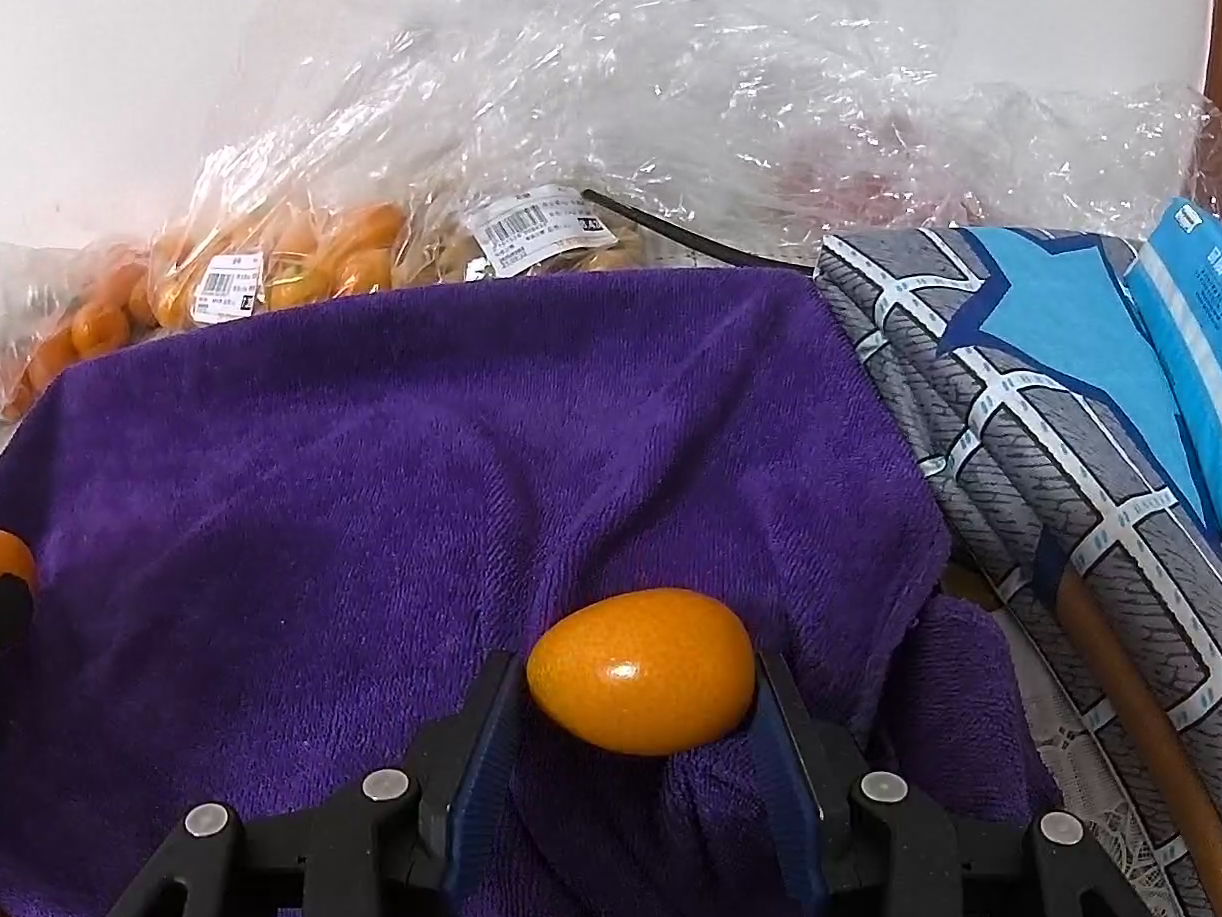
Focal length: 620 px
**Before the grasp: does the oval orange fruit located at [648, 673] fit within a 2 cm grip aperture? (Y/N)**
N

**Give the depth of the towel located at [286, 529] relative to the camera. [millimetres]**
163 mm

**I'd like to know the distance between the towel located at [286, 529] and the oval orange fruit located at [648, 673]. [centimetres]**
12.6 cm

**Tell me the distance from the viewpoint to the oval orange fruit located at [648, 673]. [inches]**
3.9 in

